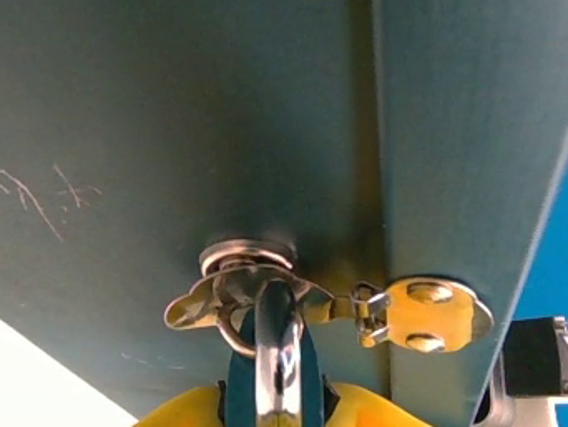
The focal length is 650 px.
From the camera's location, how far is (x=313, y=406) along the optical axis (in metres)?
0.077

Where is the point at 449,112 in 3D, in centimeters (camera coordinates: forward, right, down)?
(6.1, 1.5, -0.9)

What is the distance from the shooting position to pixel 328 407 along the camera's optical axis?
0.087 metres

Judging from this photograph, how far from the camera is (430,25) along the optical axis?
52 millimetres

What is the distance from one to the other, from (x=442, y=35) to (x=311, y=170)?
0.023 meters

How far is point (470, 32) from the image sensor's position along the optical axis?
0.172ft

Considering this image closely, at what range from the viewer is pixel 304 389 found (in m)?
0.078

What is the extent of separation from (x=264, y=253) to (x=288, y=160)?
2.0cm

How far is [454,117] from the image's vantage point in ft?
0.201

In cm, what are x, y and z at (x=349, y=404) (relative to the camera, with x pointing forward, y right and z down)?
(8.6, 0.8, 2.5)

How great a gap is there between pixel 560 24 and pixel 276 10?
22 millimetres

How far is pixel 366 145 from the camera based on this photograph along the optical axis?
0.218ft

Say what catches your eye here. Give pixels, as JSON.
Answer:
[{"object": "box", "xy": [67, 39]}]

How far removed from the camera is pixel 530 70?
55 mm
